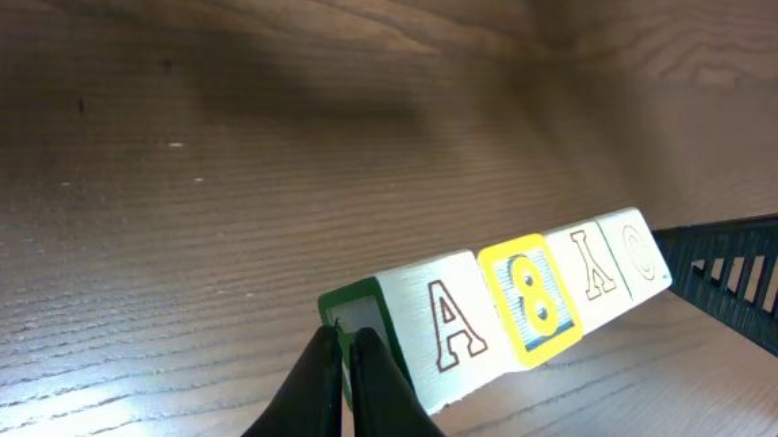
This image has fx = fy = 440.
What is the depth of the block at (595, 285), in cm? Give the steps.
Real size: about 2.8 cm
Opposite edges: (571, 225), (610, 320)
Size in pixels = sqrt((610 - 571)^2 + (320 - 225)^2) = 103 px
Depth = focal length * real size / size in pixels = 440 * 2.8 / 103 = 12.0 cm
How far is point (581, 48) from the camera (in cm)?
35.4
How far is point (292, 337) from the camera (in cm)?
21.8
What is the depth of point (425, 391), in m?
0.086
